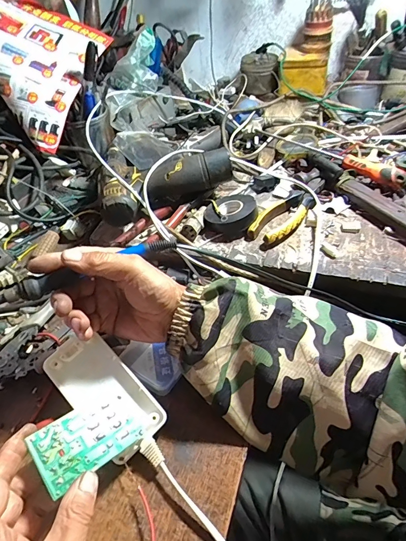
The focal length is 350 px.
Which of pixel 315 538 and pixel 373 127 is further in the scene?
pixel 373 127

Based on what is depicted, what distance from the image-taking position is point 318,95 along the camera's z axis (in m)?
0.785

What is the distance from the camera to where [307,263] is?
0.434 meters

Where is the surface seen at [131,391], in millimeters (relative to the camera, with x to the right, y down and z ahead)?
(-71, 119, 339)

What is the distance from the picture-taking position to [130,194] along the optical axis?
18.68 inches

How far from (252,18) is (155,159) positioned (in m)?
0.562

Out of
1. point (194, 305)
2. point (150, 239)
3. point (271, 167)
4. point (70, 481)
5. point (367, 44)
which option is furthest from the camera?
point (367, 44)

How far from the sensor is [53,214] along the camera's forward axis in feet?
1.935

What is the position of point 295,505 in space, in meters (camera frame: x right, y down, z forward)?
(0.138, 0.350, 0.515)

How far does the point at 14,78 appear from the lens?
58.6 cm

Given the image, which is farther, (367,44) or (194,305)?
(367,44)

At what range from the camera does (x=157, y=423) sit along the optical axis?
32.3cm

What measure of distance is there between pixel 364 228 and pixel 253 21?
70.3 cm

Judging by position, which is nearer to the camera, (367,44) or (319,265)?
(319,265)

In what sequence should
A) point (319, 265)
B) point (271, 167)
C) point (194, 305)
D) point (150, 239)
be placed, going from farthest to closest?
1. point (271, 167)
2. point (150, 239)
3. point (319, 265)
4. point (194, 305)

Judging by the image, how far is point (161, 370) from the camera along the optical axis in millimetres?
376

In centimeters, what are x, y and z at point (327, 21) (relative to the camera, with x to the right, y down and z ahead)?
(30.3, -60.4, 83.8)

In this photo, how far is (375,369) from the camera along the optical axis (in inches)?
12.32

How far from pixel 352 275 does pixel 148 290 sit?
0.819 feet

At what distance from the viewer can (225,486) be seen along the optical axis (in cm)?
29.9

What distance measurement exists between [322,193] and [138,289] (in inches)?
13.85

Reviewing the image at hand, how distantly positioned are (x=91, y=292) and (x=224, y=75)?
2.575 ft

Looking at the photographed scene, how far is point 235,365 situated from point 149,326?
91 mm
